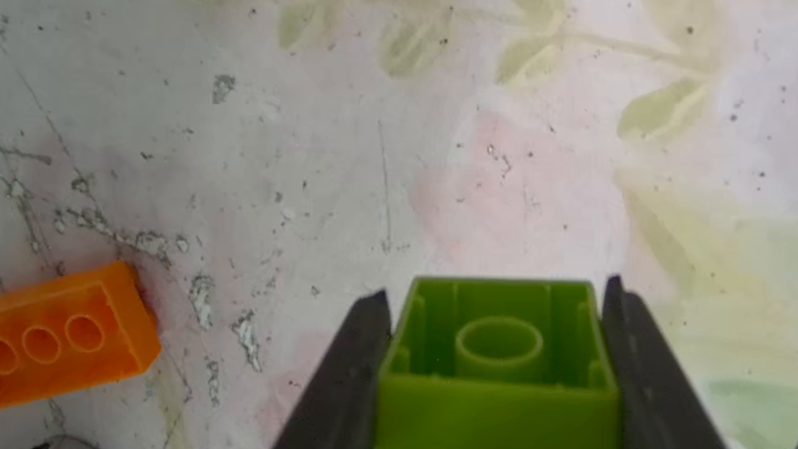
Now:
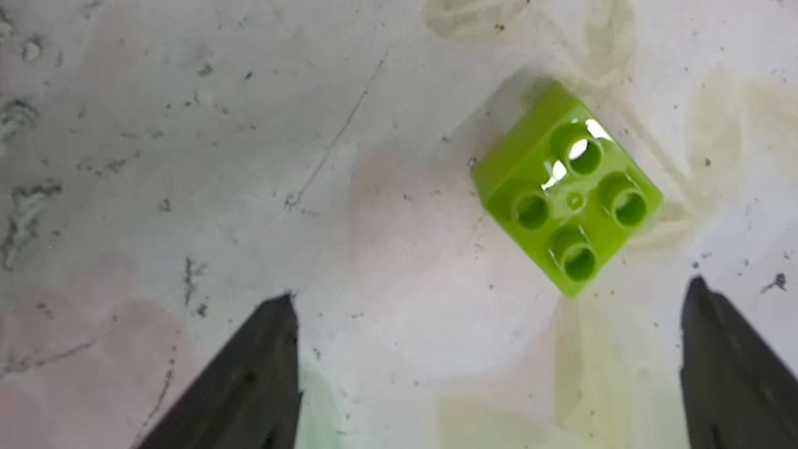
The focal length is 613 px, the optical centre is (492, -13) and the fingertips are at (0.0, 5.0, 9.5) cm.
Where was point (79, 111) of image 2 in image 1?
[230, 264]
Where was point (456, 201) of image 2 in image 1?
[498, 182]
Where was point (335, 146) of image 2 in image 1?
[389, 195]
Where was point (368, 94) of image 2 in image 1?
[386, 148]
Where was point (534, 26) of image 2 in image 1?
[469, 22]
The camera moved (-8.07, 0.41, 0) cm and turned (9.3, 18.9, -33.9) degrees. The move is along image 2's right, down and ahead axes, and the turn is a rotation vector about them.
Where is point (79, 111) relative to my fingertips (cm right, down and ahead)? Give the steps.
Match in image 1: (230, 264)
Lens distortion: small
With the camera's turn undone = (230, 264) rotated by (-9.3, -18.9, 33.9) degrees = (-295, 143)
Parallax in x = -295 − 79 = -374 px
Pixels from centre = -295 − 492 = -787 px
Depth = (focal length × move right − pixels from centre × move ahead) ÷ parallax = (613 × (-8.07) − (-787) × 0) ÷ (-374) = (-4946.91 − 0) ÷ (-374) = -4946.91 ÷ (-374) = 13.2 cm
Right of the camera ≈ -8.9 cm
Down from the camera ≈ 2.5 cm
Offset = (right, down, depth) − fingertips = (-8.9, 2.5, 13.2) − (0.0, 5.0, 9.5) = (-8.9, -2.5, 3.7) cm
Between the fingers? no
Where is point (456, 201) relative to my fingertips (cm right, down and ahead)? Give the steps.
Match in image 1: (498, 182)
Lens distortion: small
With the camera's turn undone = (498, 182) rotated by (-9.3, -18.9, 33.9) degrees = (130, 216)
Parallax in x = 130 − 456 = -326 px
Pixels from centre = 130 − 492 = -362 px
Depth = (focal length × move right − pixels from centre × move ahead) ÷ parallax = (613 × (-8.07) − (-362) × 0) ÷ (-326) = (-4946.91 − 0) ÷ (-326) = -4946.91 ÷ (-326) = 15.2 cm
Right of the camera ≈ -0.9 cm
Down from the camera ≈ 5.0 cm
Offset = (right, down, depth) − fingertips = (-0.9, 5.0, 15.2) − (0.0, 5.0, 9.5) = (-0.9, 0.0, 5.7) cm
Between the fingers? no
